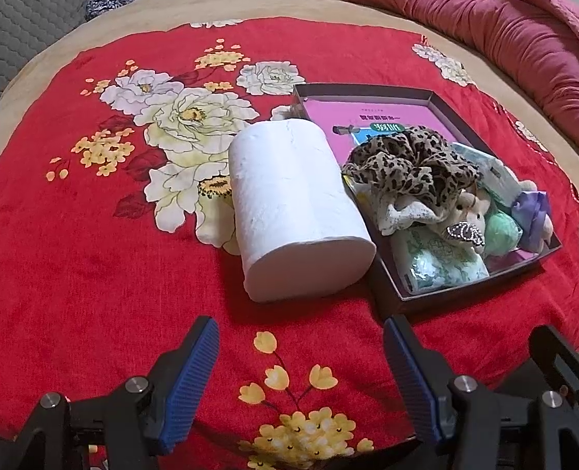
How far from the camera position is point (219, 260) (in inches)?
9.98

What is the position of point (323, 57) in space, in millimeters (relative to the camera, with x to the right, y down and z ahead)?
(59, -331, 521)

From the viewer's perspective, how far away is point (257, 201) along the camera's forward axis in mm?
204

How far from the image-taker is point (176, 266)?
0.804 feet

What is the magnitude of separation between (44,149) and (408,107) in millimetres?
526

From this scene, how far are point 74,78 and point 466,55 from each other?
0.98 metres

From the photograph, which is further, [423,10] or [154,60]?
[423,10]

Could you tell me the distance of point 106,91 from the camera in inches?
16.85

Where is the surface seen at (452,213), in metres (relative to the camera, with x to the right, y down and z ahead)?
(0.123, -0.017, 0.216)

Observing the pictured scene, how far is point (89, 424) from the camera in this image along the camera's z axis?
0.210 feet

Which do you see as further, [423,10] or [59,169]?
[423,10]

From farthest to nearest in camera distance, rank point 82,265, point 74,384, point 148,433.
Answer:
point 82,265, point 74,384, point 148,433

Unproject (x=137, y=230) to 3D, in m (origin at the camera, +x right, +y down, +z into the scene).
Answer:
(-0.137, -0.004, 0.263)

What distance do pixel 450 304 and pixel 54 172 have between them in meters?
0.45

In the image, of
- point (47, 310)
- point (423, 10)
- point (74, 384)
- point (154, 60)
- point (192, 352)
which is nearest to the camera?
point (192, 352)

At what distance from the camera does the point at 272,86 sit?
1.456ft

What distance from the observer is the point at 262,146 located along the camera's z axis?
230 mm

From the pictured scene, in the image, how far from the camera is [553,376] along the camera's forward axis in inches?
3.58

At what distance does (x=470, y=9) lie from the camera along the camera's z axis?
65.3cm

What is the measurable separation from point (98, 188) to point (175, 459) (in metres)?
0.27

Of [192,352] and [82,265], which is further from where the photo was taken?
[82,265]

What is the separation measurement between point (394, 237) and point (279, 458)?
186 millimetres

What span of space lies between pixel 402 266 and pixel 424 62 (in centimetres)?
56.5
